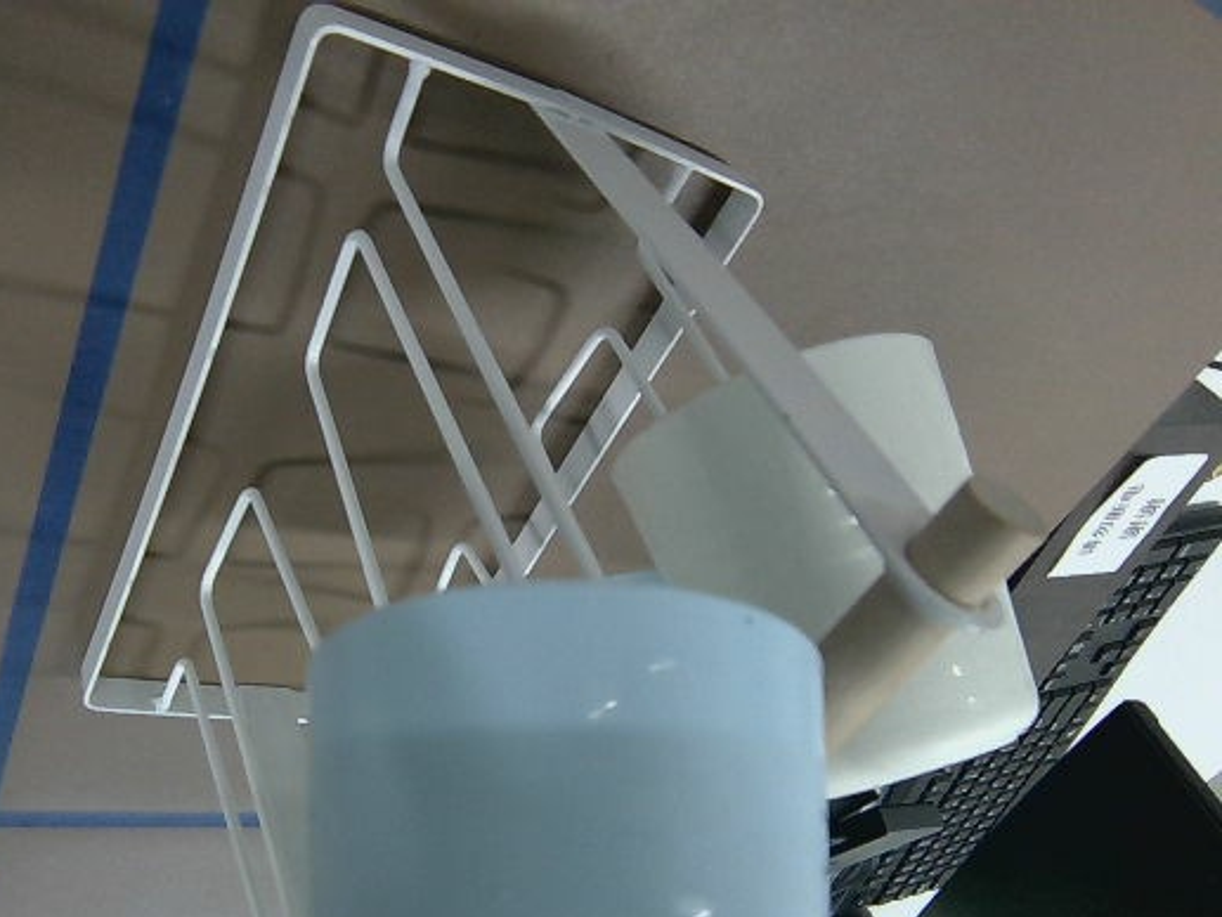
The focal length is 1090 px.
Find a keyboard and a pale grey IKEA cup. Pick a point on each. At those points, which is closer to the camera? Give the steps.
Keyboard: pixel (972, 792), depth ≈ 84.2 cm
Pale grey IKEA cup: pixel (573, 833), depth ≈ 11.1 cm
Compare the depths: 11.1 < 84.2
Answer: pale grey IKEA cup
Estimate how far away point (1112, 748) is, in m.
0.549
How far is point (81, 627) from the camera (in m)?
0.351
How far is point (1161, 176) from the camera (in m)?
0.348
